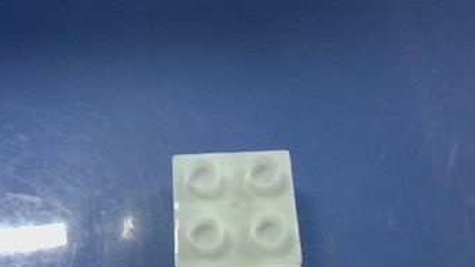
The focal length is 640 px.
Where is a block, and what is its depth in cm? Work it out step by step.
Pixel: (234, 198)
Opposite edges: (173, 211), (295, 208)
Size in the image = √((295 − 173)² + (211 − 208)²) = 122 px
True size ≈ 3.1 cm
Distance = focal length × true size ÷ size in the image = 640 × 3.1 ÷ 122 = 16.3 cm
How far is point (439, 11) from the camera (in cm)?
21.9
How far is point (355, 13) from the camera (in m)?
0.219
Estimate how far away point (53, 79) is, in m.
0.209
